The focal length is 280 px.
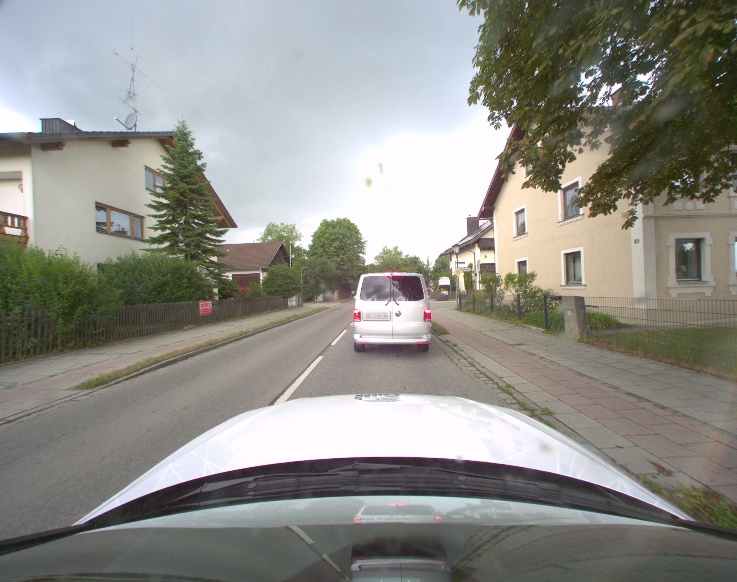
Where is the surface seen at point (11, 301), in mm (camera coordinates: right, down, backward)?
(-8724, 280, -6637)

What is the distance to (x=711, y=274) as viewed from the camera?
8744 mm

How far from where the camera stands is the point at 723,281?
8804 mm

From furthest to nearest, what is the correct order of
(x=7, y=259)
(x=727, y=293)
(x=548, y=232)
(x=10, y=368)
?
(x=548, y=232) > (x=727, y=293) > (x=7, y=259) > (x=10, y=368)

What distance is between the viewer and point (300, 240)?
151 feet

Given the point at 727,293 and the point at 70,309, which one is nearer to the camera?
the point at 70,309

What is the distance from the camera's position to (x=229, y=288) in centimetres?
1531

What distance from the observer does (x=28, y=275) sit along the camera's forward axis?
21.9 ft

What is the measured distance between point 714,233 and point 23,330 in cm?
1911

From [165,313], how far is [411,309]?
9.13 m

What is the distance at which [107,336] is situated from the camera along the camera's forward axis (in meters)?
7.83

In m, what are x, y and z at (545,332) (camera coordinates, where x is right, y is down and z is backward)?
(5.18, 1.27, -8.33)

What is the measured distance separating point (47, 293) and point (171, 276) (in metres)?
4.62

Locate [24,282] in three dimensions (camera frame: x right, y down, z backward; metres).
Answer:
(-8.55, -0.16, -6.76)

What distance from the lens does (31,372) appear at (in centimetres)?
527

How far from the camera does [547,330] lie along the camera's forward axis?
8.42m

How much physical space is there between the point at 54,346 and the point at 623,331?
14.4m

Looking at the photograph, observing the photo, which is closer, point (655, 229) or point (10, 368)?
point (10, 368)

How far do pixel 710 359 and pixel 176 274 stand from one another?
15.4 m

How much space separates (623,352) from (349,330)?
798 centimetres

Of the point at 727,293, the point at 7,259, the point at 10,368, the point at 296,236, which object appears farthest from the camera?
the point at 296,236

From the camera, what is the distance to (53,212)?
10.5m

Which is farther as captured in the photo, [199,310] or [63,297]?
[199,310]
